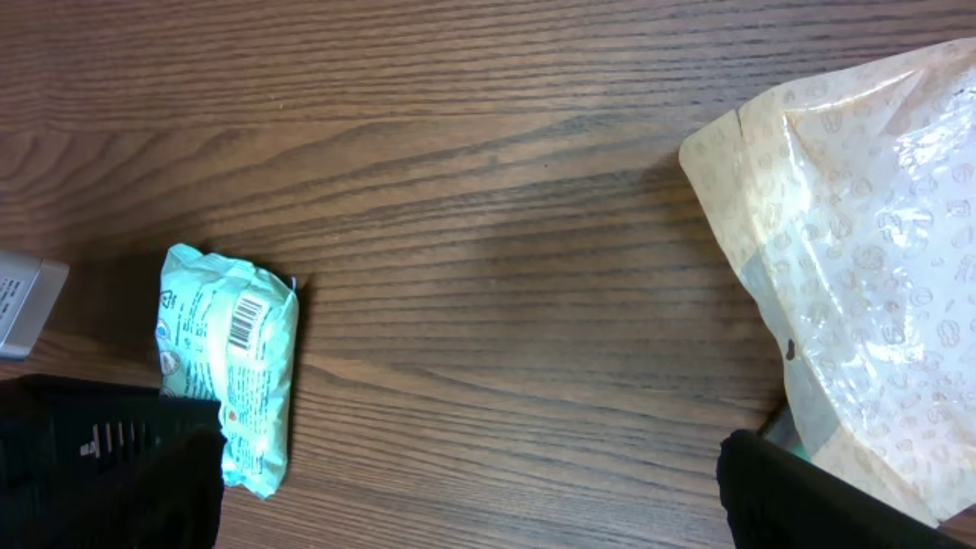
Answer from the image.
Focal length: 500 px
<question>What's the camera depth reading for the teal packet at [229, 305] (m)? Number only.</question>
<answer>0.245</answer>
<question>left/right distance from the fingertips to the teal packet
Use m. Number only. Use signs: + is left.</question>
<answer>0.127</answer>
